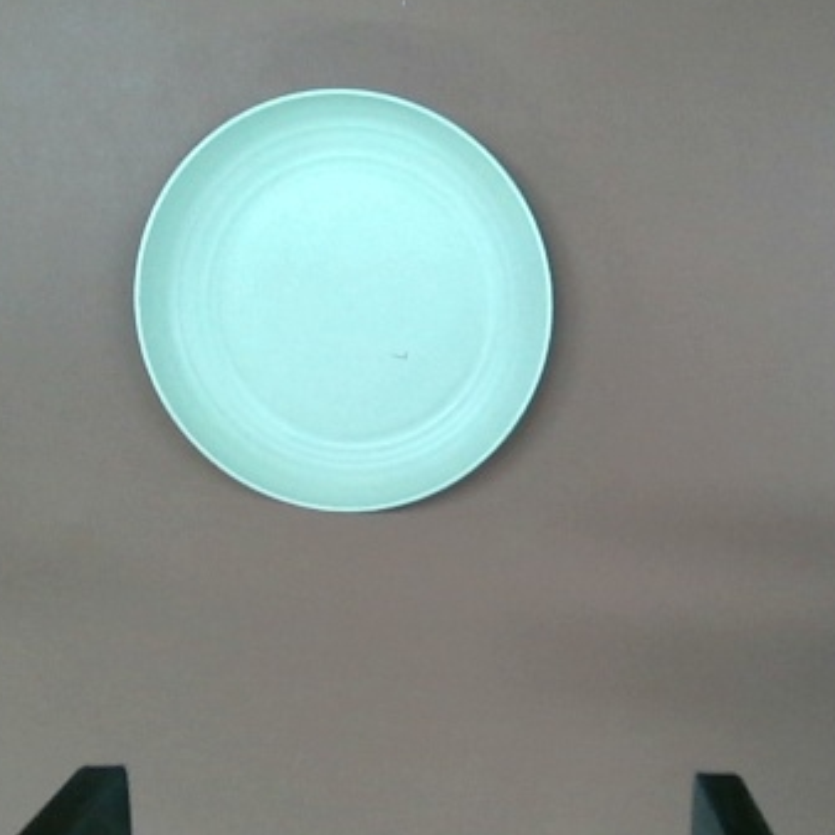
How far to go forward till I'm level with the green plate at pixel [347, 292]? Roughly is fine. 39 centimetres
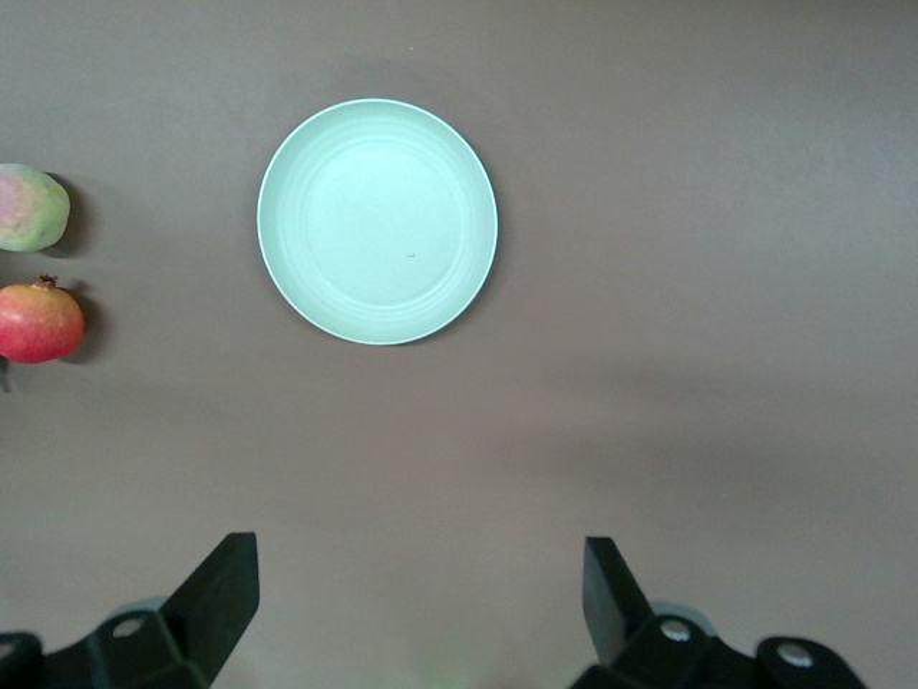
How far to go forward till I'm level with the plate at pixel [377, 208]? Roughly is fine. 40 centimetres
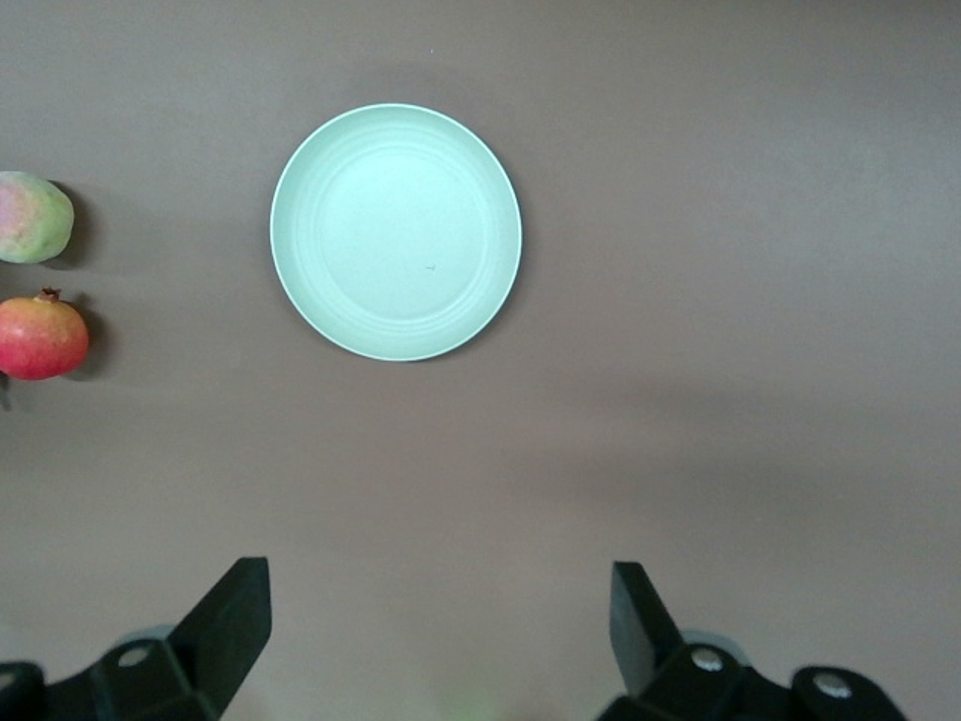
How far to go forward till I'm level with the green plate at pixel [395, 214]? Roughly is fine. 40 centimetres
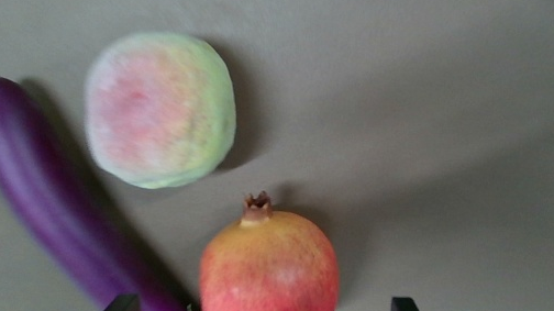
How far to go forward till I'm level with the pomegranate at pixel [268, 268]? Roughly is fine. 4 centimetres
